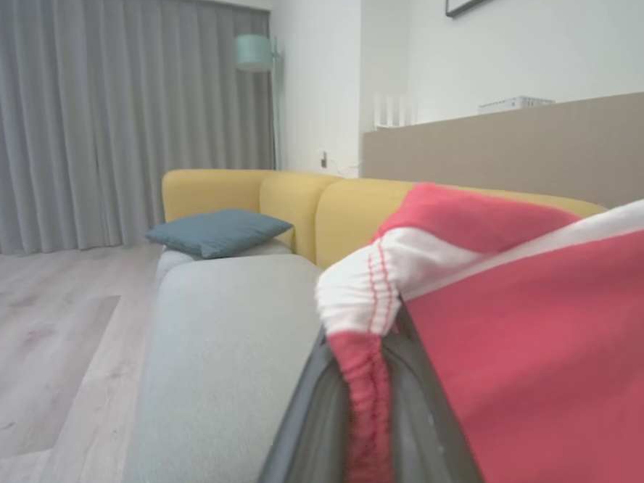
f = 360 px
deeper object, the surface at column 508, row 84 vs the surface at column 85, row 267: The surface at column 85, row 267
the surface at column 92, row 389 depth from viewpoint: 1.21 m
point-to-point distance the surface at column 362, row 61–the surface at column 170, row 394: 1.65 m
the surface at column 230, row 310 depth estimate: 0.91 m
the surface at column 362, row 61 z-depth: 1.73 m
